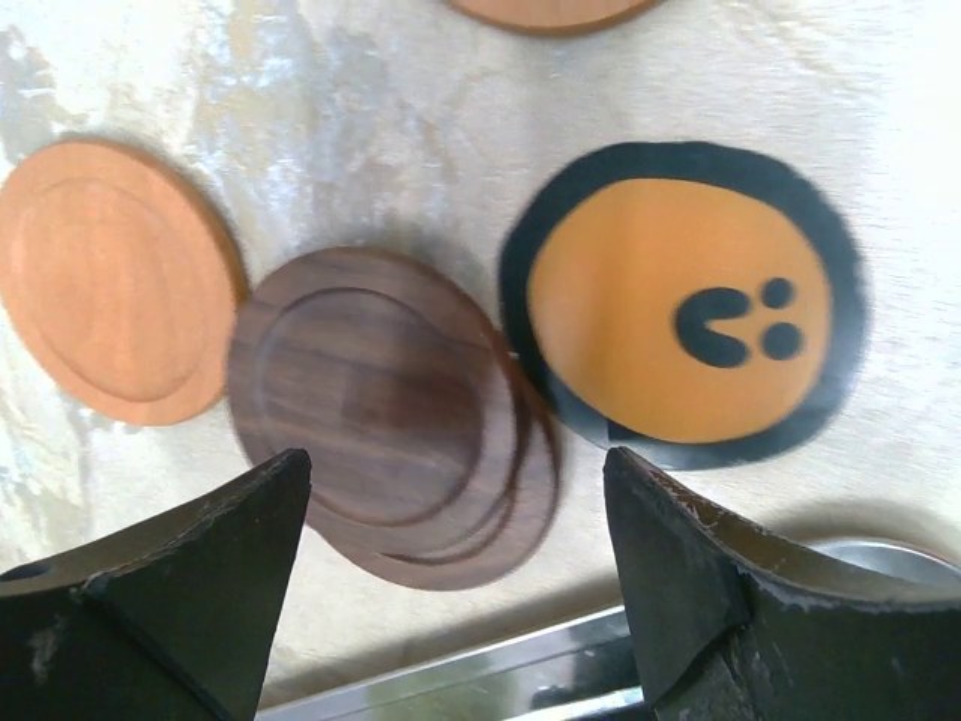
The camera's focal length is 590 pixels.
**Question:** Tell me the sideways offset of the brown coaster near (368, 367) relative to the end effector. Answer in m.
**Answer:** Left 0.024 meters

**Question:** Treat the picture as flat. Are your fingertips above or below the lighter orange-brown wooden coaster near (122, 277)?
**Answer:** Below

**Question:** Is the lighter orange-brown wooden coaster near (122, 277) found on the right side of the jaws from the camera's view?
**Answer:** Nope

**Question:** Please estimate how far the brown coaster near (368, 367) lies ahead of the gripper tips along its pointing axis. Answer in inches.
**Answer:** 1.0 inches

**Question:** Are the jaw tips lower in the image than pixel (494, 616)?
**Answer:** Nope

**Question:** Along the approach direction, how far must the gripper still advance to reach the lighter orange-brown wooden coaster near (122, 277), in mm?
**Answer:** 59 millimeters

